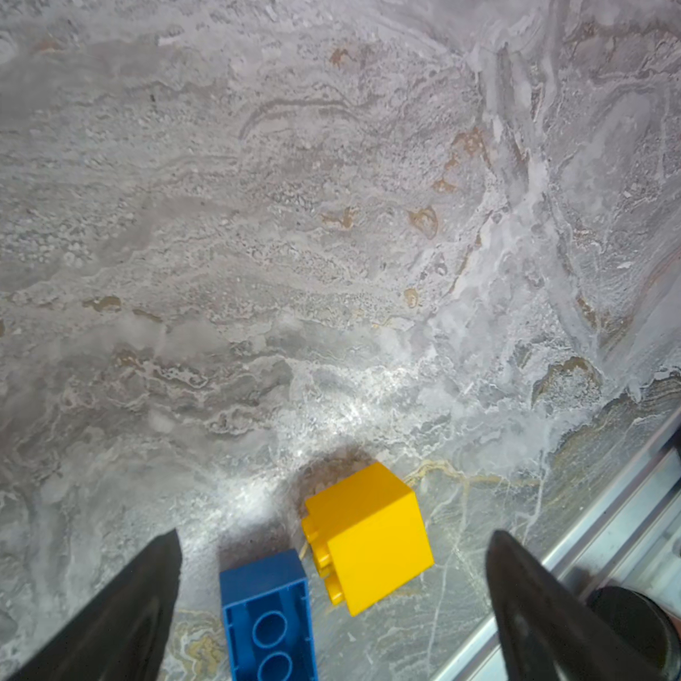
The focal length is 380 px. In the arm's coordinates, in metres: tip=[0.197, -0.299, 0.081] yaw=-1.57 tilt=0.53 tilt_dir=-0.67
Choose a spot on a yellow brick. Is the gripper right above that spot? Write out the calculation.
Yellow brick: at (368, 537)
Spot straight below the gripper: (272, 452)
Gap right in the picture ≈ 0.030 m
Gap up in the picture ≈ -0.024 m
Picture right, in the arm's axes = (cos(yaw), sin(yaw)) = (cos(-1.57), sin(-1.57)) = (0.001, -1.000)
Picture up, in the arm's axes = (-sin(yaw), cos(yaw)) = (1.000, 0.001)
Move = gap right × picture right + gap up × picture up = 0.030 × (0.001, -1.000) + (-0.024) × (1.000, 0.001) = (-0.024, -0.030) m
Goal = tip + move = (0.197, -0.299) + (-0.024, -0.030) = (0.173, -0.329) m
Length of the move = √((-0.024)² + (-0.030)²) = 0.038 m
Lined up (within 0.02 m)? 0.038 ≥ 0.02, so no
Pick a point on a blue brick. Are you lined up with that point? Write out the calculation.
Blue brick: at (267, 613)
Spot straight below the gripper: (272, 452)
Gap right in the picture ≈ -0.006 m
Gap up in the picture ≈ -0.049 m
Picture right, in the arm's axes = (cos(yaw), sin(yaw)) = (cos(-1.57), sin(-1.57)) = (0.001, -1.000)
Picture up, in the arm's axes = (-sin(yaw), cos(yaw)) = (1.000, 0.001)
Move = gap right × picture right + gap up × picture up = -0.006 × (0.001, -1.000) + (-0.049) × (1.000, 0.001) = (-0.049, 0.006) m
Goal = tip + move = (0.197, -0.299) + (-0.049, 0.006) = (0.148, -0.293) m
Length of the move = √((-0.049)² + 0.006²) = 0.049 m
Lined up (within 0.02 m)? 0.049 ≥ 0.02, so no
